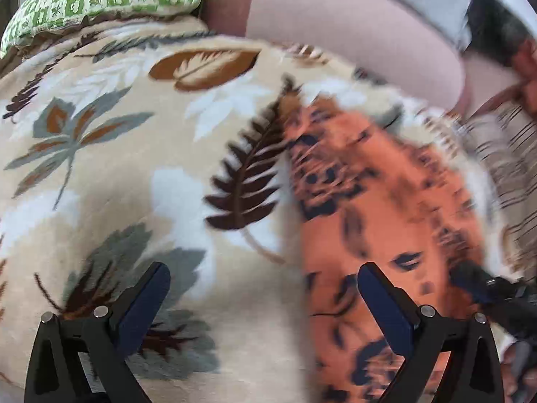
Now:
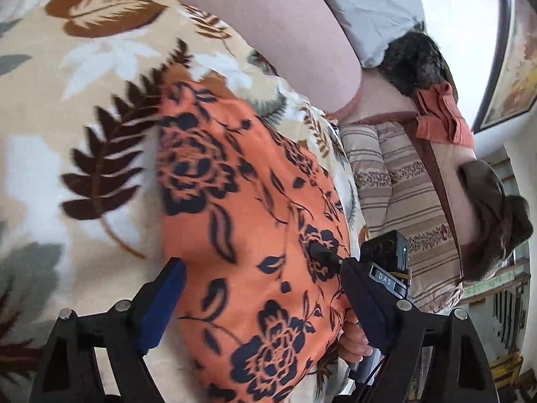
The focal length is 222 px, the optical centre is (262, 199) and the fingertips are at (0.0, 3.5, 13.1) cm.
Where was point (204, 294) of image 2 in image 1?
[336, 290]
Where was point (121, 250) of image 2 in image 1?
[261, 256]
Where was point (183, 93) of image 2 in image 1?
[301, 117]
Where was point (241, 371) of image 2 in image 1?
[359, 371]
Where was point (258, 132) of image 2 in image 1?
[379, 139]
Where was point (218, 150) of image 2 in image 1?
[342, 159]
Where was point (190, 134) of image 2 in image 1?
[313, 149]
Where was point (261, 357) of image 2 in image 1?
[382, 359]
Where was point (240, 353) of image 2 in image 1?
[363, 352]
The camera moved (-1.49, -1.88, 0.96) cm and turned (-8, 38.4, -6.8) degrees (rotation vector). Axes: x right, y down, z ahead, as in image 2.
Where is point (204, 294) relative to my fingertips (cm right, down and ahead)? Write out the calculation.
In image 1: (336, 290)
Lens distortion: significant, but it mostly cancels in the depth
Without the rotation = (336, 290) rotated by (8, -38.4, 6.8) degrees = (172, 255)
Parallax in y = 255 - 294 = -39 px
Pixels from centre = 255 - 199 = 56 px
Depth = (focal length * move down - pixels from centre * move ahead) / parallax = (222 * (-1.88) - 56 * 0.96) / (-39) = (-417.36 - 53.76) / (-39) = -471.12 / (-39) = 12.1 cm
Right of the camera: about -3.5 cm
Down from the camera: about 5.6 cm
Offset = (right, down, depth) - fingertips = (-3.5, 5.6, 12.1) - (0.0, 3.5, 13.1) = (-3.5, 2.1, -1.0) cm
Would closing now pinch that exact spot? no
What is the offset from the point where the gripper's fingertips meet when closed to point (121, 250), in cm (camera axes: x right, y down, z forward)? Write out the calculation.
In image 1: (261, 256)
Lens distortion: too large to triangulate
Depth by eye: about 12.1 cm
Right of the camera: about -9.2 cm
Down from the camera: about 3.3 cm
Offset = (right, down, depth) - fingertips = (-9.2, 3.3, 12.1) - (0.0, 3.5, 13.1) = (-9.2, -0.2, -1.0) cm
Would closing now pinch that exact spot? no
